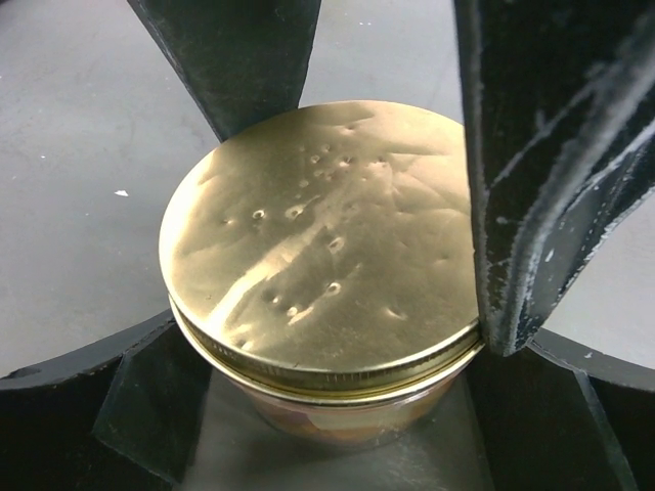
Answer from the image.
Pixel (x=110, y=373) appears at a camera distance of 7.8 cm.
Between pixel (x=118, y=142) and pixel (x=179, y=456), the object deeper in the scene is pixel (x=118, y=142).
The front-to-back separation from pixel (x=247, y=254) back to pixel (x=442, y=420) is 4.9 cm.
